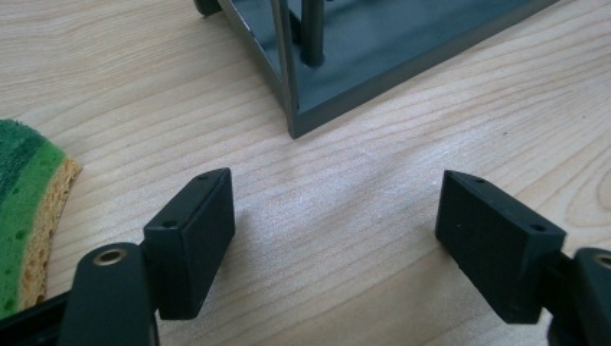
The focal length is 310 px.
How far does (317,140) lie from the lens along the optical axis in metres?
0.124

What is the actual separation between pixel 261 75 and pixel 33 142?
86 mm

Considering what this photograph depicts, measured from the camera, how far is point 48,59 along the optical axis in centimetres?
14.6

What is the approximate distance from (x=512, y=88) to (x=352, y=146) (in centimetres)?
8.0

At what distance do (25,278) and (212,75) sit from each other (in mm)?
99

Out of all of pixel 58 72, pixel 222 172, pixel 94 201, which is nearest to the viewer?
pixel 222 172

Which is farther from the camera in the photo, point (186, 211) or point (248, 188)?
point (248, 188)

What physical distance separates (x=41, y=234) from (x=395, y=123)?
0.429 feet

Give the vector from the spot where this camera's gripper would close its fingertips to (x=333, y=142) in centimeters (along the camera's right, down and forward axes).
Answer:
(0.1, -2.0, 1.0)

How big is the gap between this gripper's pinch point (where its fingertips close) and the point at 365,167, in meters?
0.017

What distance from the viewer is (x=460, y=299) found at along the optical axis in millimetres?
96

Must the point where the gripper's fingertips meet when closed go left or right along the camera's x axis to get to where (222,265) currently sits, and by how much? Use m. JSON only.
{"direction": "left", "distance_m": 0.036}

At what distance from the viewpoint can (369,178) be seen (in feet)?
0.380

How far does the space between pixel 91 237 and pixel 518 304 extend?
0.404ft

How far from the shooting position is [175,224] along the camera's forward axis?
0.063 metres

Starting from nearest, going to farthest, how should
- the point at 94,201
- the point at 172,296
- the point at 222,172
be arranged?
the point at 172,296
the point at 222,172
the point at 94,201

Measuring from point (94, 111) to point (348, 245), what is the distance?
118mm

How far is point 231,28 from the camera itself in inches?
6.21

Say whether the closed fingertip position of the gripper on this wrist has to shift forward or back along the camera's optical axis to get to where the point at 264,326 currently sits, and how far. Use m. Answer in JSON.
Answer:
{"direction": "back", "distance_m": 0.022}

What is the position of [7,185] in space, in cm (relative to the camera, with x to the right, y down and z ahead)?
(-8.6, 0.3, 9.0)

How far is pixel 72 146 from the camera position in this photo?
0.122 m

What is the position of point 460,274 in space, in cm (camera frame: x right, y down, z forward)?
(4.9, 3.2, 9.9)

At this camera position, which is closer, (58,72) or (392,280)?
(392,280)

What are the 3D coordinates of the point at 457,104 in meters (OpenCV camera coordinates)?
(0.065, -0.029, 0.133)

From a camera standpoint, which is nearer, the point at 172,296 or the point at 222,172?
the point at 172,296

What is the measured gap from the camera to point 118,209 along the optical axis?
0.109 meters

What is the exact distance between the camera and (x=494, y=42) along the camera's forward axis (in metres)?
0.153
